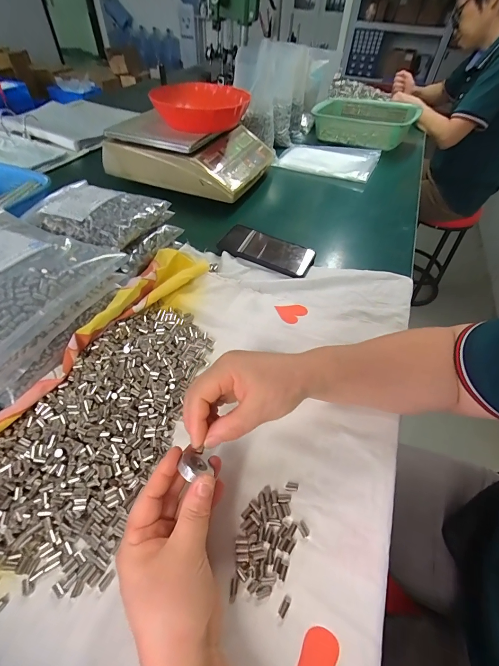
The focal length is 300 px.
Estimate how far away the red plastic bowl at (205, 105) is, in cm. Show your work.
Edges: (148, 97), (251, 97)
Physical size across the view ≈ 22.4 cm
Size in the image = 251 - 148 = 103 px
Distance from the camera = focal length · physical size / size in the image = 300 · 22.4 / 103 = 65.2 cm
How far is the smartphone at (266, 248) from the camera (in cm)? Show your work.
Edges: (223, 237), (311, 266)
Physical size across the view ≈ 16.1 cm
Size in the image = √((311 - 223)² + (266 - 237)²) = 93 px
Distance from the camera = focal length · physical size / size in the image = 300 · 16.1 / 93 = 51.9 cm
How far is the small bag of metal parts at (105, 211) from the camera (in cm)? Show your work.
Edges: (21, 217), (172, 213)
Physical size across the view ≈ 22.5 cm
Size in the image = √((172 - 21)² + (217 - 213)²) = 151 px
Distance from the camera = focal length · physical size / size in the image = 300 · 22.5 / 151 = 44.7 cm
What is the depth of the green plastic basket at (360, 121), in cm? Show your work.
Edges: (311, 110), (414, 124)
Physical size across the view ≈ 31.9 cm
Size in the image = √((414 - 311)² + (124 - 110)²) = 104 px
Distance from the camera = focal length · physical size / size in the image = 300 · 31.9 / 104 = 92.0 cm
